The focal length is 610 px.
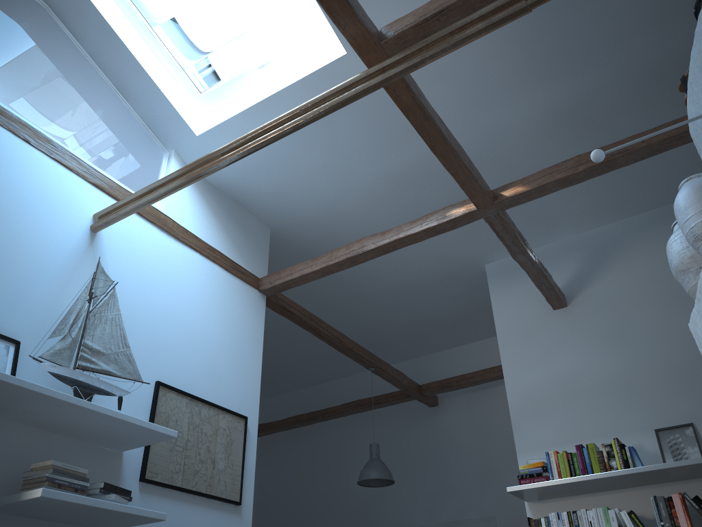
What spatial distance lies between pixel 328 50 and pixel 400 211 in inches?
69.5

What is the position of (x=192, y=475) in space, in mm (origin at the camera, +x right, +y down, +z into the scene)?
(-1057, 1419, 4066)

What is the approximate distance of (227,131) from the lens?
4.82 m

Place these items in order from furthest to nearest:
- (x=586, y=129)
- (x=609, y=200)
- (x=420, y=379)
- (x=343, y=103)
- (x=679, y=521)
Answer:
1. (x=420, y=379)
2. (x=609, y=200)
3. (x=586, y=129)
4. (x=679, y=521)
5. (x=343, y=103)

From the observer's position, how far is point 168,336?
169 inches

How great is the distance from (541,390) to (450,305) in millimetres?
1895

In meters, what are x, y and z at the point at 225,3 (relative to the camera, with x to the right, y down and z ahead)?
(-1.52, -3.17, 7.40)

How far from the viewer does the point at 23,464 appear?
3.16m

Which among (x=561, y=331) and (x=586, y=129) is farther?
(x=561, y=331)

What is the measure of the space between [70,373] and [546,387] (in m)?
4.02

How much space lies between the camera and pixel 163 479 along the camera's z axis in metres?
3.85

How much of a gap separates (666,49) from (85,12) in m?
4.12

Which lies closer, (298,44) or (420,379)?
(298,44)

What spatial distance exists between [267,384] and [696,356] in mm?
5967

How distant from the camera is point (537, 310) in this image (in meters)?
5.92

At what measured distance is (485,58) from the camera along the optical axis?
13.9ft

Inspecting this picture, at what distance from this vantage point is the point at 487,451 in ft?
24.0

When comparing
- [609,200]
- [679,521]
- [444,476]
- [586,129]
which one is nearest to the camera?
[679,521]

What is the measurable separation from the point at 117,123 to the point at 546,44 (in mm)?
3182

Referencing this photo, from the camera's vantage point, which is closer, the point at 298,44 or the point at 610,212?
the point at 298,44

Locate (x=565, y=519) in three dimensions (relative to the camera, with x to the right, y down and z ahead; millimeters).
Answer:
(1628, 1941, 4621)

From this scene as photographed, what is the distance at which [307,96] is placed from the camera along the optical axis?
451 centimetres

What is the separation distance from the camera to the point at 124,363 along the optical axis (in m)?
3.65
